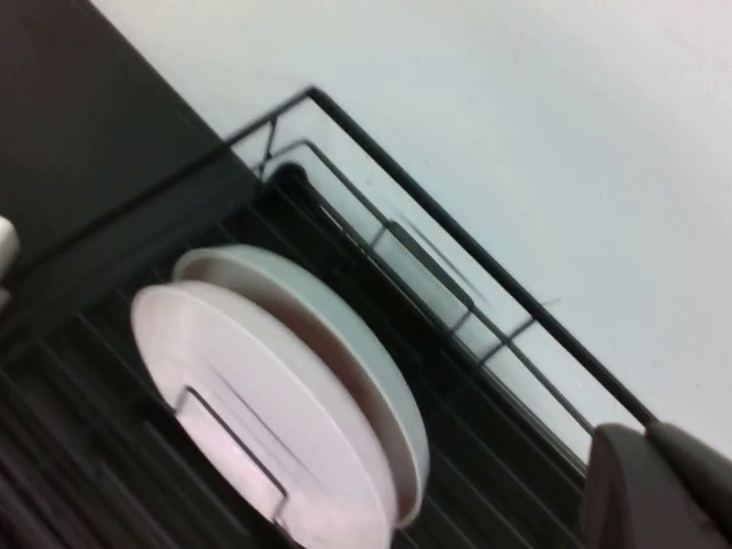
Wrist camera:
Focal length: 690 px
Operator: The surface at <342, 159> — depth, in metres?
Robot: 0.522 metres.
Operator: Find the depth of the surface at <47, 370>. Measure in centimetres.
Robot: 45.4 centimetres.
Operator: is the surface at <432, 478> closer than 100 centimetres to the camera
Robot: Yes.
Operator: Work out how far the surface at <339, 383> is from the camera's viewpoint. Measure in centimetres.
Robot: 32.0 centimetres.
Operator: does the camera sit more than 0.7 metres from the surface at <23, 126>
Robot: No.
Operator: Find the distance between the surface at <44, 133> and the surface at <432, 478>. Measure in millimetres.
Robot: 387 millimetres.
